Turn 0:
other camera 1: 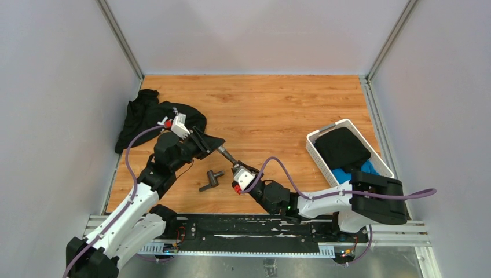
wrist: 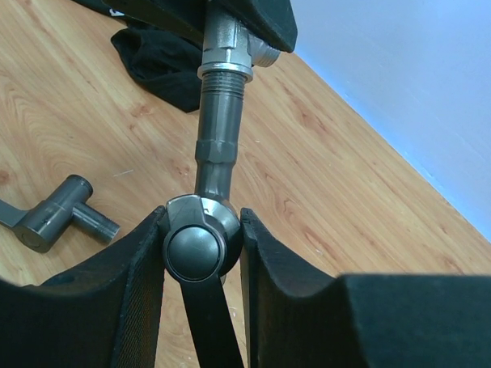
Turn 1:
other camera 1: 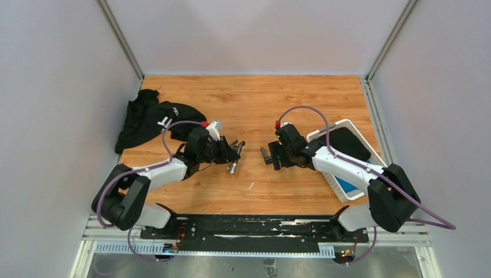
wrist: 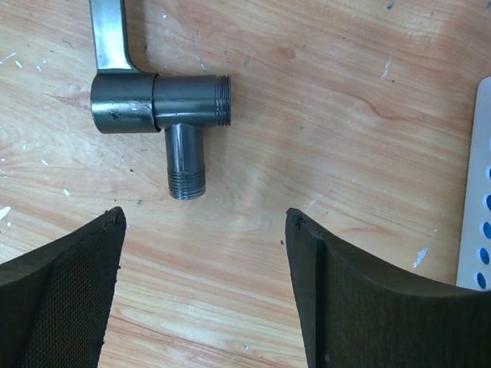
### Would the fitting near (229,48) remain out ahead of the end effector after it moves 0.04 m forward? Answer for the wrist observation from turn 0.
yes

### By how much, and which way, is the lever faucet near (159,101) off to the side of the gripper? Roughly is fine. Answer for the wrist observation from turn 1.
left: 0.02 m

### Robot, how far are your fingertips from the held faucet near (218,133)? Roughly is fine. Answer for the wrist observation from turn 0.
0.04 m

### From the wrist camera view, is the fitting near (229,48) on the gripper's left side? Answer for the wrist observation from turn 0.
no

